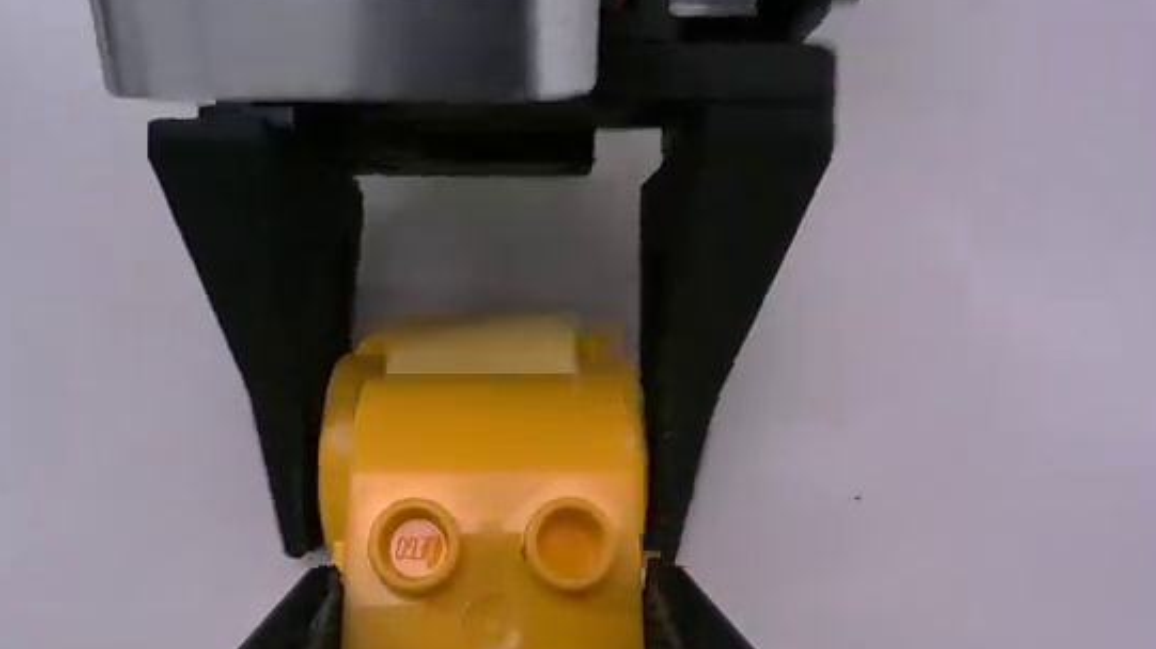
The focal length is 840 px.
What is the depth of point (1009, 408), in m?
0.179
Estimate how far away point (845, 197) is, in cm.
20.8
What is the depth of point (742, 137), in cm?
11.7
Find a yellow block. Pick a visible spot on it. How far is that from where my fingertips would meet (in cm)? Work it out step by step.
Where the fingertips would meet: at (497, 611), depth ≈ 9.5 cm
Yellow block: at (481, 464), depth ≈ 9.3 cm
Forward = object depth - fingertip depth = 9.3 - 9.5 = -0.2 cm
Right of the fingertips ≈ -0.2 cm
Down from the fingertips ≈ -1.7 cm
Straight-line distance = sqrt(forward^2 + right^2 + down^2) = sqrt((-0.2)^2 + (-0.2)^2 + (-1.7)^2) = 1.7 cm
